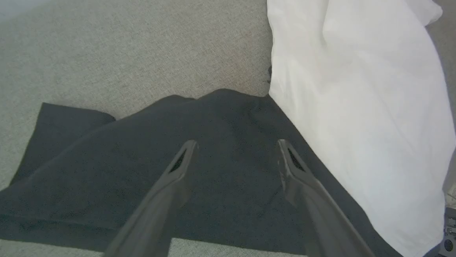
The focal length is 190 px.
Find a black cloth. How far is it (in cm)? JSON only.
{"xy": [97, 158], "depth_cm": 16.7}
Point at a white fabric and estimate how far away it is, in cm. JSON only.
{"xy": [398, 133], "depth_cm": 16.4}
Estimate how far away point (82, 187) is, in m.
0.159
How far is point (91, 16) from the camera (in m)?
0.229
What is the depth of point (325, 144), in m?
0.176
